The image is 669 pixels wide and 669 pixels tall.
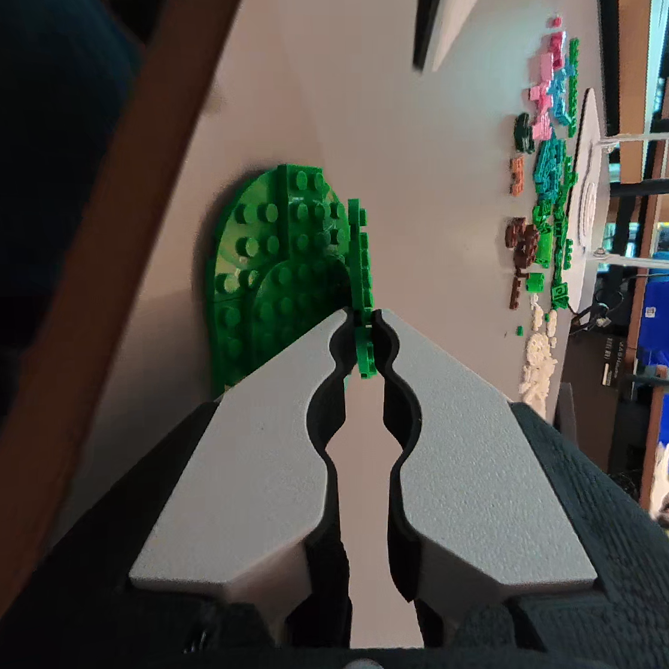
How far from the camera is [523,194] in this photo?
0.350 meters

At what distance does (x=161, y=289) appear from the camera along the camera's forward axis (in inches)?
4.33

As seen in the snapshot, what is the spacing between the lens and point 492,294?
315 millimetres

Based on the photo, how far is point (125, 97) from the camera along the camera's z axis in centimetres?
27.4

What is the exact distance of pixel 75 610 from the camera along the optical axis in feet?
0.204

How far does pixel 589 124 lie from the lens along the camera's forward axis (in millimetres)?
528

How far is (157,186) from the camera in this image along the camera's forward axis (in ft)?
0.367

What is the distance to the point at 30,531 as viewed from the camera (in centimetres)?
9.6
